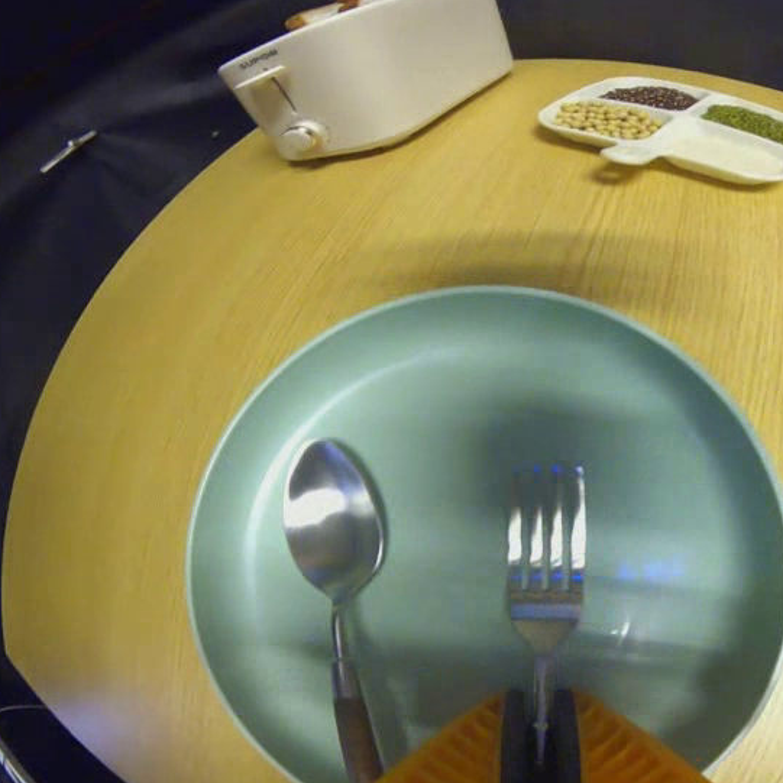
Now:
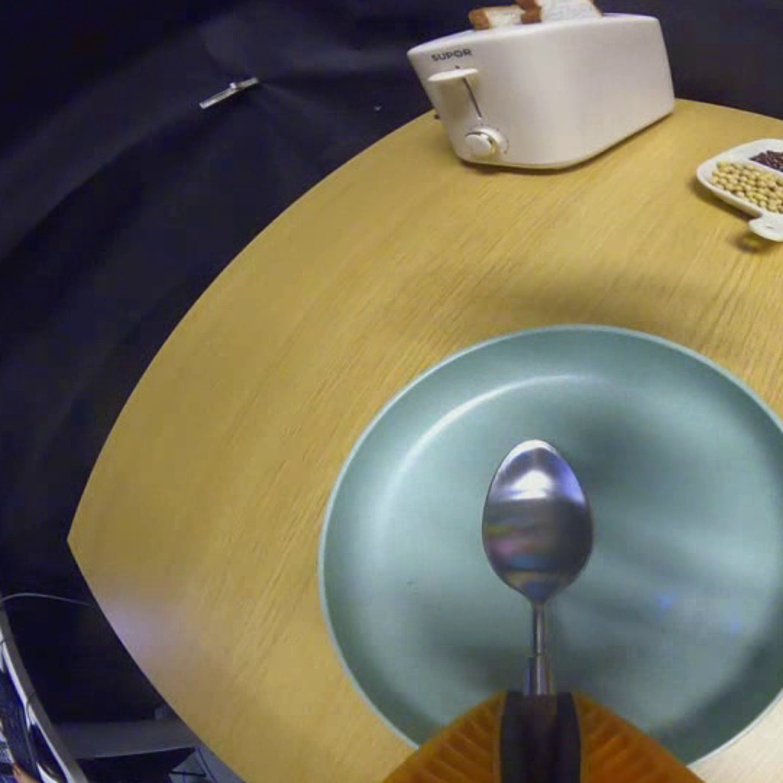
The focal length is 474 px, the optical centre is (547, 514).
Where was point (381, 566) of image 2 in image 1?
[273, 618]
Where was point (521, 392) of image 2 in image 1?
[375, 382]
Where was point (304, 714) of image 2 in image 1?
out of view
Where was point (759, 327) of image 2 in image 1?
[636, 258]
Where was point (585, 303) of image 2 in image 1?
[432, 269]
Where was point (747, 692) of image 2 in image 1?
[732, 680]
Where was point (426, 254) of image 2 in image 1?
[259, 258]
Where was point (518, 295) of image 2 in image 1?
[358, 278]
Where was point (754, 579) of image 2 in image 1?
[712, 543]
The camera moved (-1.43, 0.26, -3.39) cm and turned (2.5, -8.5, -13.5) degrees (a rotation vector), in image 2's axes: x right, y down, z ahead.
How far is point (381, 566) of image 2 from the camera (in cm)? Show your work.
Same point in image 1: (273, 618)
Lens distortion: too large to triangulate
Depth ≈ 20.0 cm
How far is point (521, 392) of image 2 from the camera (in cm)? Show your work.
Same point in image 1: (375, 382)
Lens distortion: too large to triangulate
Depth ≈ 20.8 cm
